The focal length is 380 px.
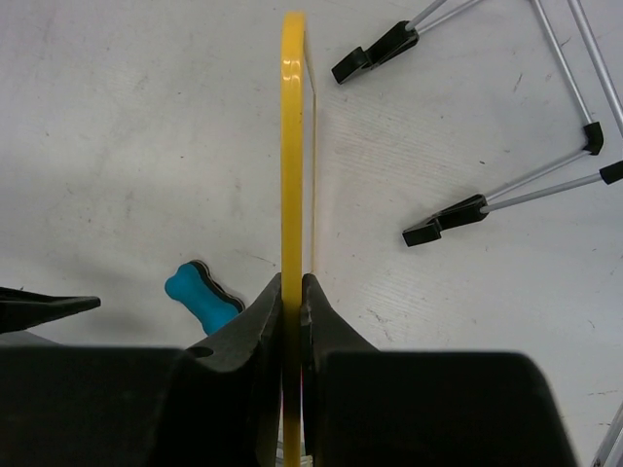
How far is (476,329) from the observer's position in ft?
1.122

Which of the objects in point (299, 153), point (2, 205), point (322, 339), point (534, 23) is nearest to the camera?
point (322, 339)

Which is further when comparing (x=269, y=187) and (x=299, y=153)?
(x=269, y=187)

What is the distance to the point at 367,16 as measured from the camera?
0.316m

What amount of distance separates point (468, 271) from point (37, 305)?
0.322 meters

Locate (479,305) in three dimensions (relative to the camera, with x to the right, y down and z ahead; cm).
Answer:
(15.0, 5.9, 33.9)

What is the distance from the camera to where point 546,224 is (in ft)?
1.063

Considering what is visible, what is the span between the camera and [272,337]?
0.290ft

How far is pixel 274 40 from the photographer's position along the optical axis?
32.6cm

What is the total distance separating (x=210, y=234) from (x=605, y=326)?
362mm

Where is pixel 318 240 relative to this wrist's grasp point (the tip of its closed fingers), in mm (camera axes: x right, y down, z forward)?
(13, -15, 197)

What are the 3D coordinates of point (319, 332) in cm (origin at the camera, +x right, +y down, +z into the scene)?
(0.2, 2.2, 8.8)

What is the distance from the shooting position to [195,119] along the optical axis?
1.123 feet

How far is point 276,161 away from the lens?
34.0cm

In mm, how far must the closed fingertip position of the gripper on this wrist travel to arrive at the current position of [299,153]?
59

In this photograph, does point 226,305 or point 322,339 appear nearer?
point 322,339

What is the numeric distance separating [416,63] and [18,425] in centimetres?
34.7

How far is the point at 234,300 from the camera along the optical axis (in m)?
0.350

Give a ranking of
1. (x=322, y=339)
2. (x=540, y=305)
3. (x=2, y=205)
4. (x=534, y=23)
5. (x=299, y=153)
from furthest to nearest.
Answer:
(x=2, y=205), (x=540, y=305), (x=534, y=23), (x=299, y=153), (x=322, y=339)

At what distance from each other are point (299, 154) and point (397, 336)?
0.923 feet

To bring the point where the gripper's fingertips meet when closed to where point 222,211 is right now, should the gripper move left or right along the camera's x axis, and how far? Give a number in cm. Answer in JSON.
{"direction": "left", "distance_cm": 7.6}

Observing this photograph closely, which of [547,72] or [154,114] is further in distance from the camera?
[154,114]

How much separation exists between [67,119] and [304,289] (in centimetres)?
34.9

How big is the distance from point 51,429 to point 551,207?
37.1 cm

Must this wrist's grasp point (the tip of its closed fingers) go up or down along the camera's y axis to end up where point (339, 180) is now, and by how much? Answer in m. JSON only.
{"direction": "up", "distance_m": 0.068}

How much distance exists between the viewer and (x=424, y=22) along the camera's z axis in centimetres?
31.2

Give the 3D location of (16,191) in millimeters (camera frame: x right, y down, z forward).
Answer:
(-290, -47, 370)
